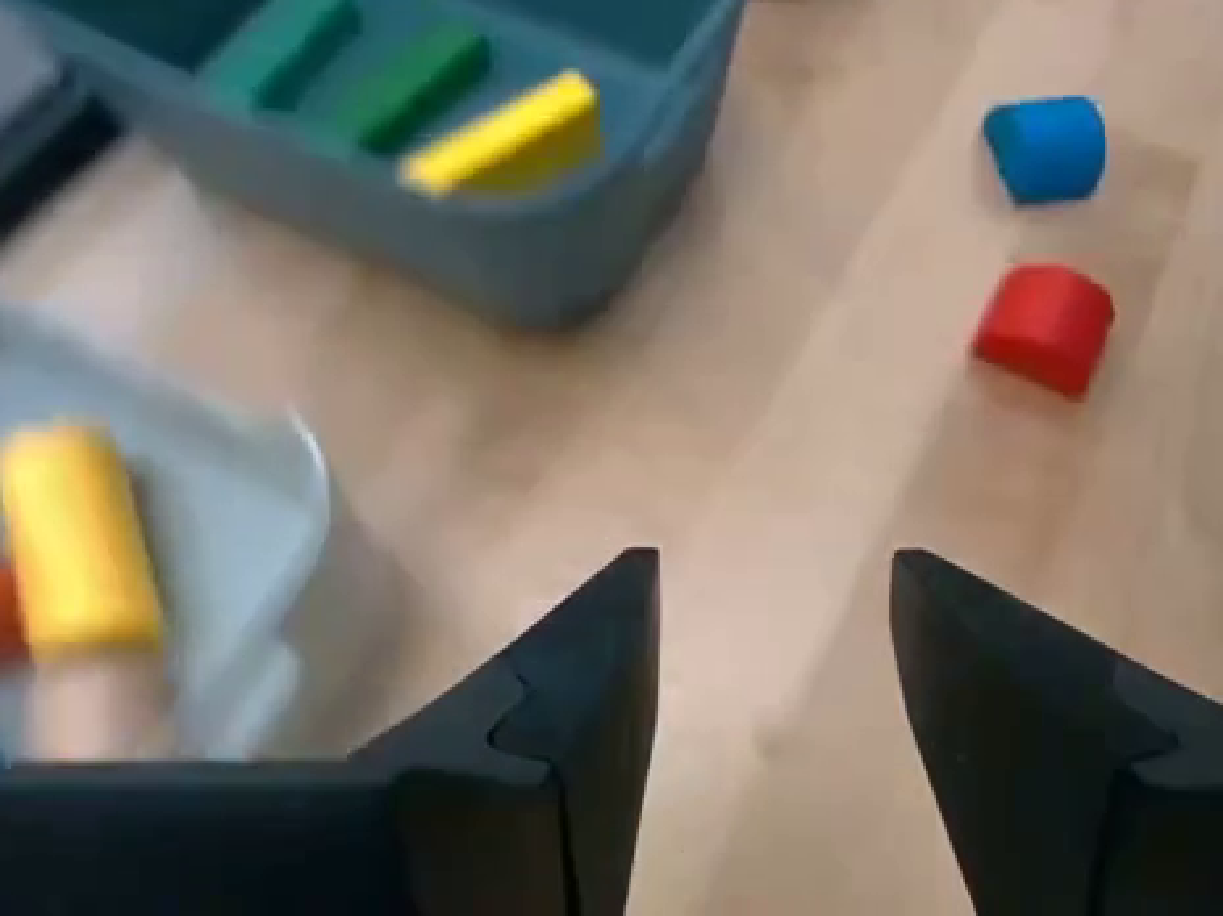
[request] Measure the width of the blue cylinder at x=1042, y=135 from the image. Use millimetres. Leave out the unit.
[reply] 36
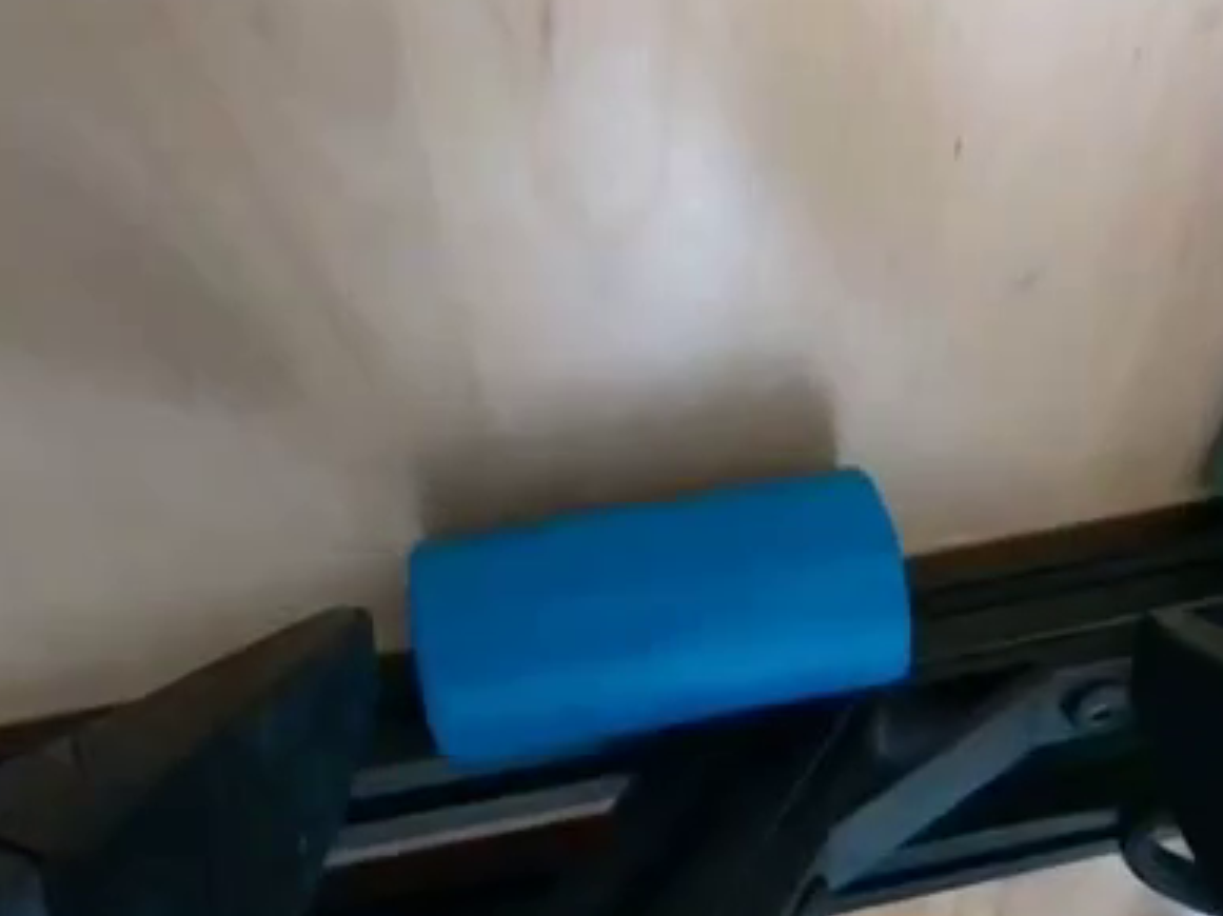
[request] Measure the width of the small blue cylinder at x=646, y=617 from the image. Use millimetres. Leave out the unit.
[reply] 28
